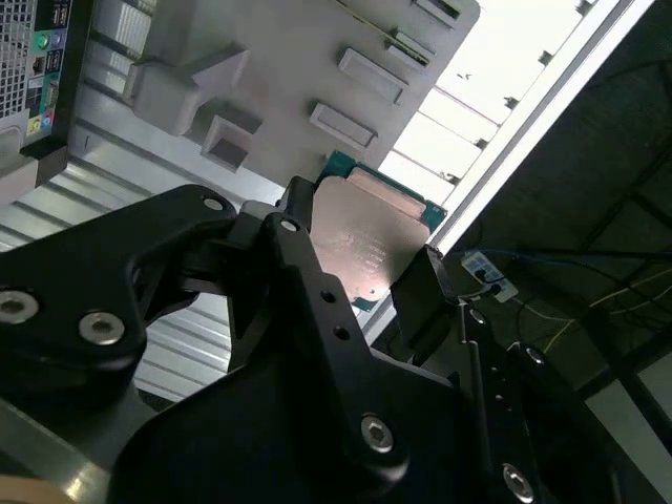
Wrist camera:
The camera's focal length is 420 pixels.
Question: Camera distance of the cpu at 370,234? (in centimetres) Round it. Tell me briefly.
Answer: In this image, the depth of the cpu at 370,234 is roughly 14 cm.

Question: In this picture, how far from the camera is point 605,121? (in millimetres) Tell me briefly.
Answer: The camera is separated from point 605,121 by 1124 mm.

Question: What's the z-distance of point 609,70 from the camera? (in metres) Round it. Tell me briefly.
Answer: Seen from the camera, point 609,70 lies at a depth of 1.06 m.

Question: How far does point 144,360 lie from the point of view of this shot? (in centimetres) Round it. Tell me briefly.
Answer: Point 144,360 is at a depth of 53 cm.

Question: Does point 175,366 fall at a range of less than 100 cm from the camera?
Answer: yes

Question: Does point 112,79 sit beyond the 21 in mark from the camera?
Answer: no

